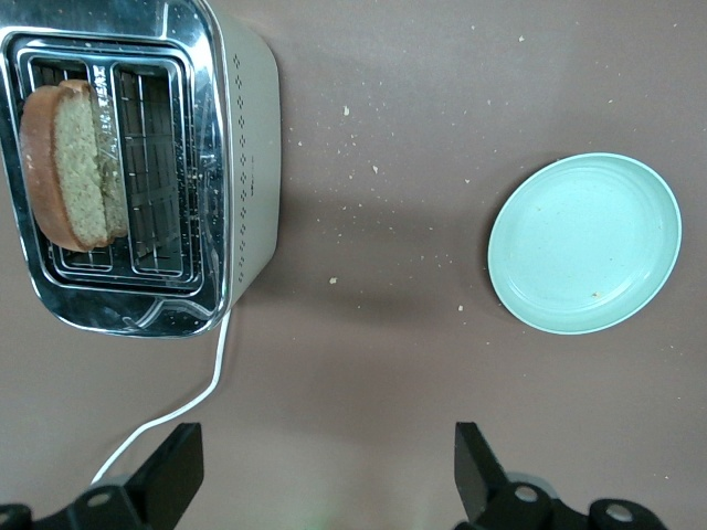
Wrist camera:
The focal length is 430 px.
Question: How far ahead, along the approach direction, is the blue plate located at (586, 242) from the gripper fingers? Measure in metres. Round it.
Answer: roughly 0.31 m

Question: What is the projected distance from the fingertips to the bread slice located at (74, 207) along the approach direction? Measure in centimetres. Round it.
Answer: roughly 10 cm

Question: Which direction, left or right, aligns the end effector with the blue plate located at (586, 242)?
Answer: right

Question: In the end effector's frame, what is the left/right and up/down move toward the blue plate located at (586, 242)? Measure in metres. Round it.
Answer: right 0.26 m, up 0.07 m

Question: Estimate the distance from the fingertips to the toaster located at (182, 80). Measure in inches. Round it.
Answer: roughly 9 in

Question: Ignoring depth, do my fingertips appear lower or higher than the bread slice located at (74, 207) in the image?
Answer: lower

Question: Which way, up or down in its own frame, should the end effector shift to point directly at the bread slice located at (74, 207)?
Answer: up

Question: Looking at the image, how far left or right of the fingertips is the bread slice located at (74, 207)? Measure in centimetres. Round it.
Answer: left 16 cm

